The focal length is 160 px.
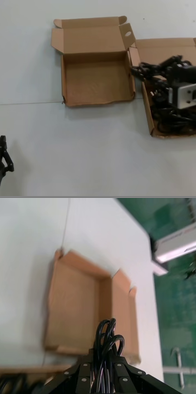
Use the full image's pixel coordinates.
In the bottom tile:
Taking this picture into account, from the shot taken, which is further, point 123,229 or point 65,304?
point 123,229

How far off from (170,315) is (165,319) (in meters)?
0.267

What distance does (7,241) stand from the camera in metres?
0.357

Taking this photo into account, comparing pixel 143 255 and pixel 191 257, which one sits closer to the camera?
pixel 143 255

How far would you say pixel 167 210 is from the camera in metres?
3.898

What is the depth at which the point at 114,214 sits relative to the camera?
75.0cm

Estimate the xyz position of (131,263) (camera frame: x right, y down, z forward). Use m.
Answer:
(0.155, -0.150, 0.742)

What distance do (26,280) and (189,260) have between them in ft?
15.469

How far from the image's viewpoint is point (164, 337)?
2.436 meters

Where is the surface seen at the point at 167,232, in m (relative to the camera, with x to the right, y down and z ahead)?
(1.542, -1.418, 3.539)

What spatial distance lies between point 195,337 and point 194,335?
0.219 ft

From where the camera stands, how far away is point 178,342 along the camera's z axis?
2760mm

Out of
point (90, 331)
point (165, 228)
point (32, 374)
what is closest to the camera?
point (32, 374)

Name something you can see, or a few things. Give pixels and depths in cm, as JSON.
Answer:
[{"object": "empty box", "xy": [76, 312], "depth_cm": 43.4}]

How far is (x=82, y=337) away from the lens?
0.427 m

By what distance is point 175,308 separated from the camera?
123.17 inches

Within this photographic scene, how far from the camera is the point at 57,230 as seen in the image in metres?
0.473

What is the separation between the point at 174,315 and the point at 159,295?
23.34 inches
